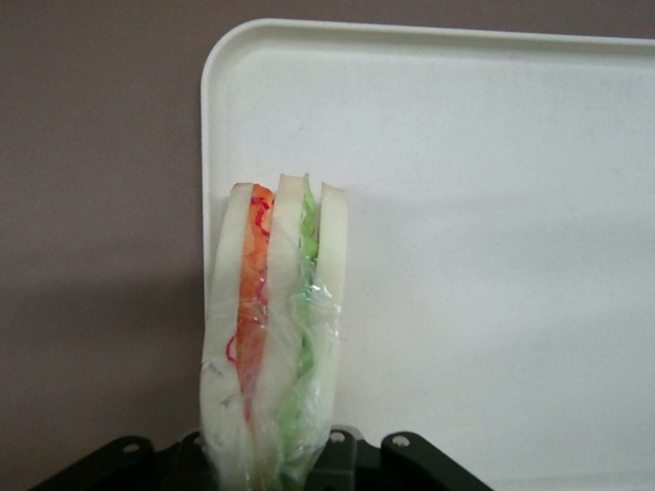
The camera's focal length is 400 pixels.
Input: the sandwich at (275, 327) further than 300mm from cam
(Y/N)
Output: N.
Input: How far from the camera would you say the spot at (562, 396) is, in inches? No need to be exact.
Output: 9in.
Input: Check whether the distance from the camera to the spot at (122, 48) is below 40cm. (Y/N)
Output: Y.
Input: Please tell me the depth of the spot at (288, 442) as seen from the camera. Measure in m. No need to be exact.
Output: 0.10m.
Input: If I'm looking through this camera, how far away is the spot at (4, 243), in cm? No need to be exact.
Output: 20cm.
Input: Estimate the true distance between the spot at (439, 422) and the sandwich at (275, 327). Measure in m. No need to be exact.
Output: 0.16m.
